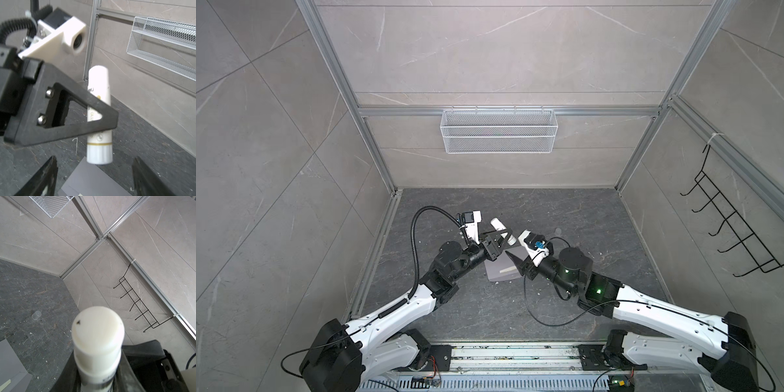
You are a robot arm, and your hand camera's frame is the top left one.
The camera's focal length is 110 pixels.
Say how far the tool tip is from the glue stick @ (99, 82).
Measured at the fingertips, my distance to the glue stick @ (99, 82) is 7.0 centimeters.
